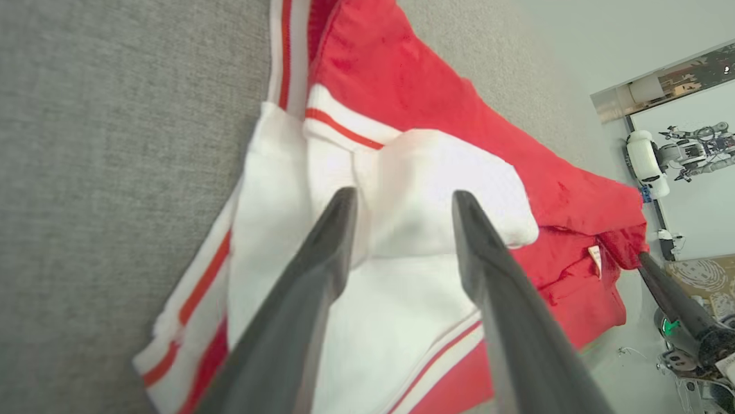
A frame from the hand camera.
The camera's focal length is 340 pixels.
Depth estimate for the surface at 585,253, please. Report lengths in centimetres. Its depth is about 31.4 centimetres.
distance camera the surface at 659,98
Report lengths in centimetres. 314.0 centimetres or so.
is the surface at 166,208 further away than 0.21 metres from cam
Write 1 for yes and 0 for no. 0
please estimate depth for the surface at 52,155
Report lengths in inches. 3.4 inches.
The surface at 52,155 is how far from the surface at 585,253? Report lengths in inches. I get 14.7 inches.
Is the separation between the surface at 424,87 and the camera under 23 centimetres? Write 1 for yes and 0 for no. 1
